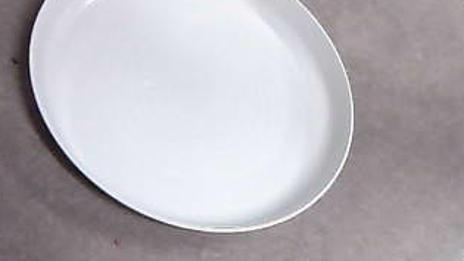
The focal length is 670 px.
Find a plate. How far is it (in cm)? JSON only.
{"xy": [189, 84], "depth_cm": 39.3}
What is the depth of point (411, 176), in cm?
44.4
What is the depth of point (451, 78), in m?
0.504
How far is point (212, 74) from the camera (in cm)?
40.4
